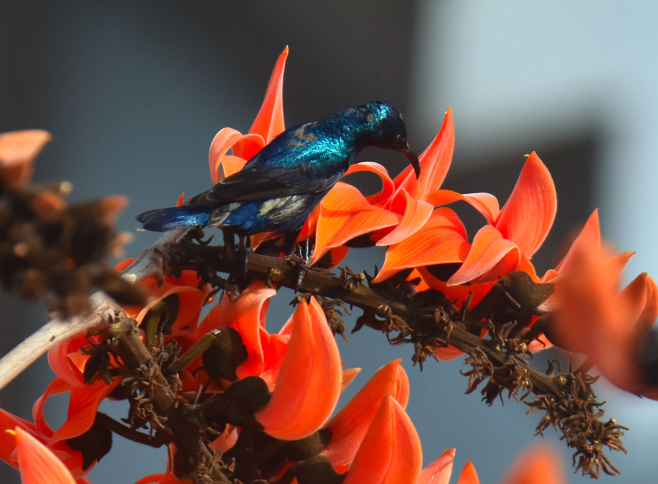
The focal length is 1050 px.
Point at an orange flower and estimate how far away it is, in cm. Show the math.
Position in the image: (493, 236)
Endpoints: (376, 280), (555, 196)
Size in the image = sqrt((555 - 376)^2 + (280 - 196)^2) = 198 px
Real size: about 6.9 cm
Depth = focal length * real size / size in the image = 1050 * 6.9 / 198 = 36.6 cm
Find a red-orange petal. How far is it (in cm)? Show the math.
Position in the image: (304, 377)
Endpoints: (290, 439), (321, 307)
Size in the image = sqrt((321 - 290)^2 + (439 - 307)^2) = 136 px
Real size: about 4.0 cm
Depth = focal length * real size / size in the image = 1050 * 4.0 / 136 = 30.9 cm
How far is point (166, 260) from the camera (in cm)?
33.4
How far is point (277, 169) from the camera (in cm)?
36.5
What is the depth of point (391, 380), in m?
0.36
